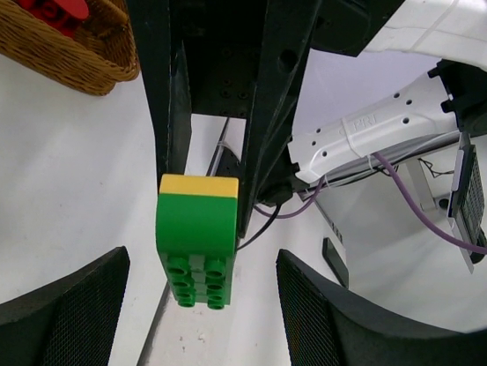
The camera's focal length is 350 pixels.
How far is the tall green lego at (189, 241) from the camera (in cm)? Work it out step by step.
Real size ≈ 2.9 cm
Endpoints: (156, 240), (235, 243)
Apparent size = √((235 − 156)² + (243 − 240)²) = 79 px
Distance = focal length × real size ÷ apparent size = 350 × 2.9 ÷ 79 = 12.8 cm
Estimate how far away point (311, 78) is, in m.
0.71
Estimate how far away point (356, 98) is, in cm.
72.1
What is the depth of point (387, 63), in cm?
65.6
